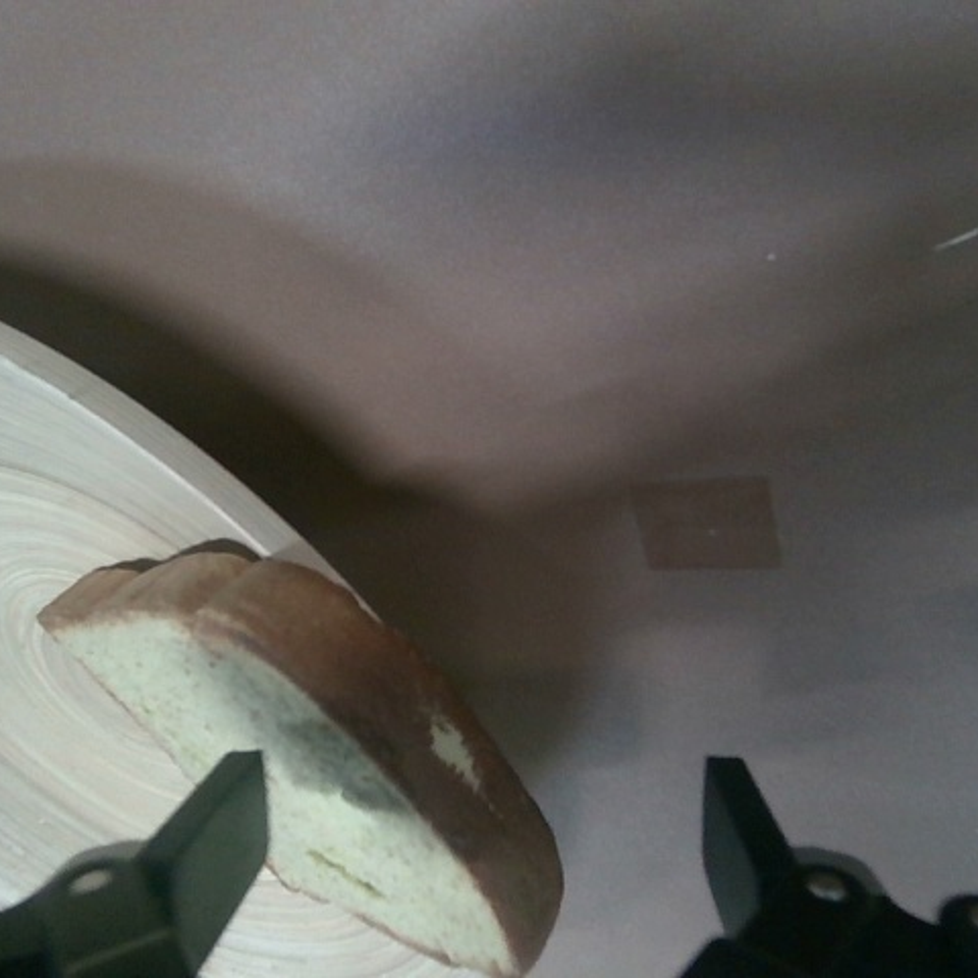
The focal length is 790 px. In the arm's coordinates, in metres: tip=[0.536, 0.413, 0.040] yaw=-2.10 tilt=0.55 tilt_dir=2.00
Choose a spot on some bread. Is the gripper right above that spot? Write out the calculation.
Bread: at (406, 824)
Spot straight below the gripper: (493, 779)
Error right in the image ≈ -0.009 m
Error up in the image ≈ 0.009 m (measured in the arm's xy plane; from this camera angle, the point appears below the landing spot)
Image right, in the arm's axes = (cos(yaw), sin(yaw)) = (cos(-2.10), sin(-2.10)) = (-0.505, -0.863)
Image up, in the arm's axes = (-sin(yaw), cos(yaw)) = (0.863, -0.505)
Move = error right × image right + error up × image up = -0.009 × (-0.505, -0.863) + 0.009 × (0.863, -0.505) = (0.012, 0.003) m
Goal = tip + move = (0.536, 0.413) + (0.012, 0.003) = (0.548, 0.416) m
Length of the move = √(0.012² + 0.003²) = 0.012 m
Lined up (within 0.02 m)? 0.012 < 0.02, so yes
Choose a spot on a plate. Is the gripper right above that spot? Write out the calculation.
Plate: at (31, 477)
Spot straight below the gripper: (493, 779)
Error right in the image ≈ -0.141 m
Error up in the image ≈ 0.032 m
Image right, in the arm's axes = (cos(yaw), sin(yaw)) = (cos(-2.10), sin(-2.10)) = (-0.505, -0.863)
Image up, in the arm's axes = (-sin(yaw), cos(yaw)) = (0.863, -0.505)
Move = error right × image right + error up × image up = -0.141 × (-0.505, -0.863) + 0.032 × (0.863, -0.505) = (0.099, 0.106) m
Goal = tip + move = (0.536, 0.413) + (0.099, 0.106) = (0.635, 0.519) m
Length of the move = √(0.099² + 0.106²) = 0.145 m
Lined up (within 0.02 m)? 0.145 ≥ 0.02, so no
